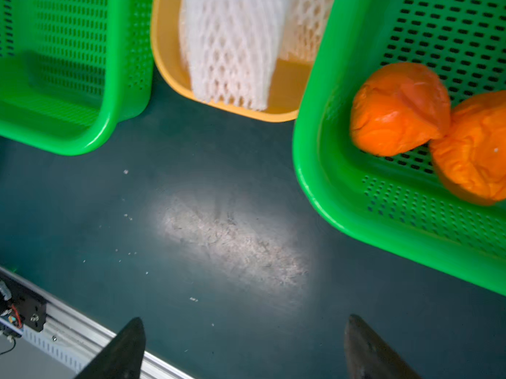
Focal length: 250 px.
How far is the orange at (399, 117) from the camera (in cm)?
17.2
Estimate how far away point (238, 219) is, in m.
0.30
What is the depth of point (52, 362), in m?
0.49
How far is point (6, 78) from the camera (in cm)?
32.1
